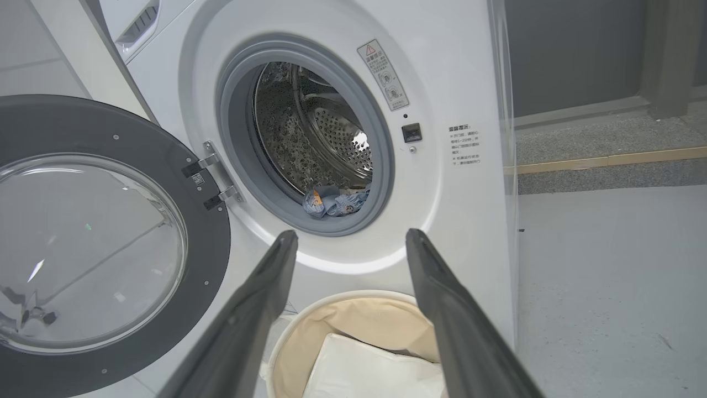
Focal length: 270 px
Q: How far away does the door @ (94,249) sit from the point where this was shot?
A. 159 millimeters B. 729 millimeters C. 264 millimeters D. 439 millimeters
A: D. 439 millimeters
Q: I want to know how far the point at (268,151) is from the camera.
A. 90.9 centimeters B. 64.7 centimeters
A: B. 64.7 centimeters
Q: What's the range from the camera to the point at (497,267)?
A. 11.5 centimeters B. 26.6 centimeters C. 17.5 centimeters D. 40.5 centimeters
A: D. 40.5 centimeters
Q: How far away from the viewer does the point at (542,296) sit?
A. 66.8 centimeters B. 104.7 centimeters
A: A. 66.8 centimeters
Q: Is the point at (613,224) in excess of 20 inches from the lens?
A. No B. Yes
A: B. Yes
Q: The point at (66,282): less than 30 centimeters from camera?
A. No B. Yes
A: A. No
